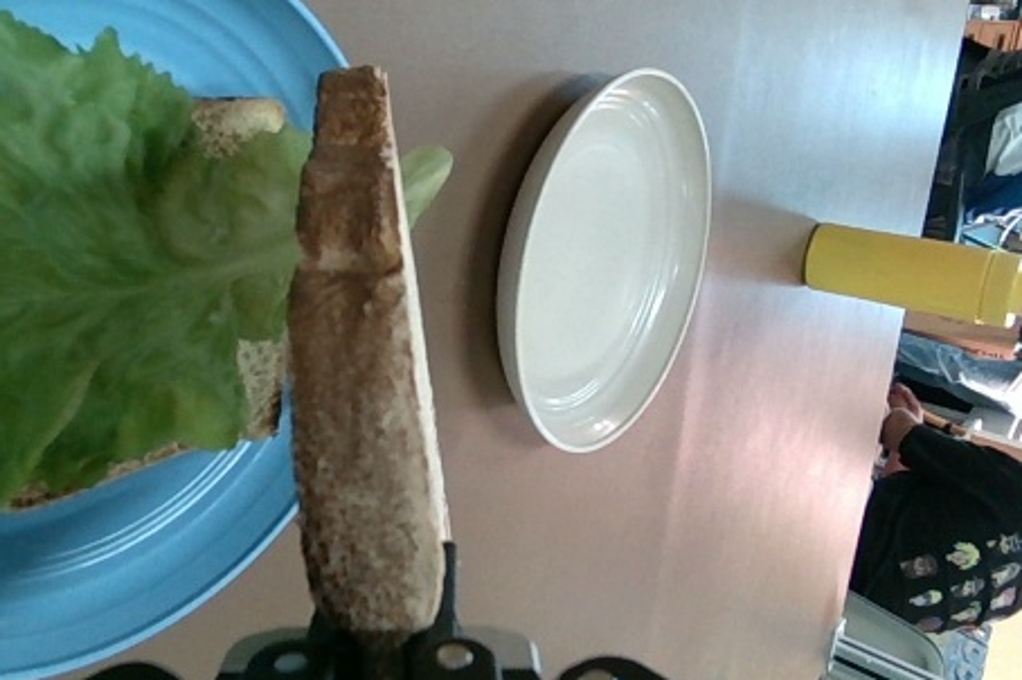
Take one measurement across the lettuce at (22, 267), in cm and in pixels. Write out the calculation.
Actual span ≈ 11.0 cm
Endpoints: (0, 509), (45, 34)
Span in pixels = √((45 − 0)² + (509 − 34)²) = 477 px
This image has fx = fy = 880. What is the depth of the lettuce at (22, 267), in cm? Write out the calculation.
Depth = focal length × actual span / span in pixels = 880 × 11.0 / 477 = 20.3 cm
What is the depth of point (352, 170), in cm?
13.0
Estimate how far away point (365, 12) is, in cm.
31.1
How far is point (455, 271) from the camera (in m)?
0.383
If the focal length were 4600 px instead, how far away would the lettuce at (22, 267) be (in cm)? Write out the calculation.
Depth = focal length × actual span / span in pixels = 4600 × 11.0 / 477 = 106.1 cm
